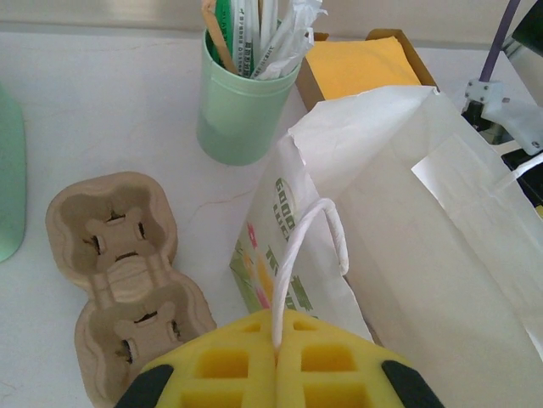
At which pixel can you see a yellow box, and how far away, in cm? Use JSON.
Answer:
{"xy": [360, 64], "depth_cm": 53.0}

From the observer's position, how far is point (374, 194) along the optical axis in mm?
284

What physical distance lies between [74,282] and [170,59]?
14.35 inches

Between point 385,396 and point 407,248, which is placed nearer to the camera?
point 385,396

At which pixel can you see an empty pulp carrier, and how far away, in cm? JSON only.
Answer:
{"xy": [120, 280], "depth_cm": 28.9}

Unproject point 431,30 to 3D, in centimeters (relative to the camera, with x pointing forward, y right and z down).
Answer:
(68.6, 33.1, -36.0)

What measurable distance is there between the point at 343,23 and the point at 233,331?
675 mm

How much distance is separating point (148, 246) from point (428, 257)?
10.38 inches

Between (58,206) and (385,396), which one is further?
(58,206)

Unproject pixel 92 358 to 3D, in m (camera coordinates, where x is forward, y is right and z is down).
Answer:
(0.260, -0.141, 0.121)

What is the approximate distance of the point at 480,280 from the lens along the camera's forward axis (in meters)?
0.222

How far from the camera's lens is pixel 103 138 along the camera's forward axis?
1.399 ft

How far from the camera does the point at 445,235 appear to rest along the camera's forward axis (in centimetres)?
23.9

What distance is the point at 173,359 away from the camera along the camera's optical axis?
0.216 ft

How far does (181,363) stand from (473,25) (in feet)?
2.880

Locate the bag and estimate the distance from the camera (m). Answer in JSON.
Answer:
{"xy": [423, 213], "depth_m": 0.248}

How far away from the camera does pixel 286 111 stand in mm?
513

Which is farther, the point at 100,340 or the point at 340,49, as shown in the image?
the point at 340,49

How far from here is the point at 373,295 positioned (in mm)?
327

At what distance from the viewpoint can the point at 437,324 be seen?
25.8cm
